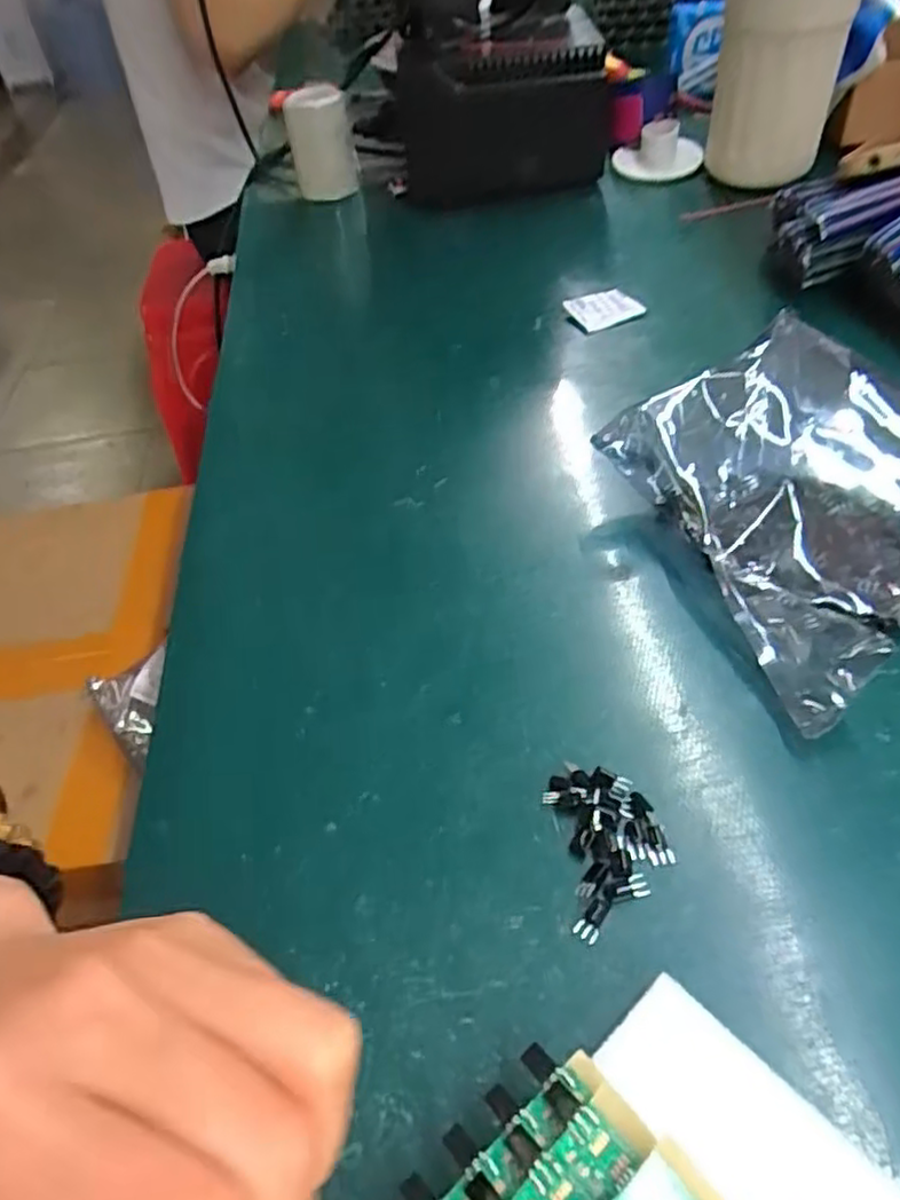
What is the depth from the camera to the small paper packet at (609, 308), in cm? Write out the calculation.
Edge pixels: (568, 318), (638, 301)
Actual size across the view ≈ 4.2 cm
Size in pixels = √((638 − 568)² + (318 − 301)²) = 72 px
Focal length ≈ 760 px
Distance from the camera = focal length × actual size / size in pixels = 760 × 4.2 / 72 = 44.3 cm
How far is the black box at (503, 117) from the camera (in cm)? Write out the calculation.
Edge pixels: (397, 125), (610, 125)
Actual size across the view ≈ 15.7 cm
Size in pixels = 610 − 397 = 213 px
Distance from the camera = focal length × actual size / size in pixels = 760 × 15.7 / 213 = 56.0 cm
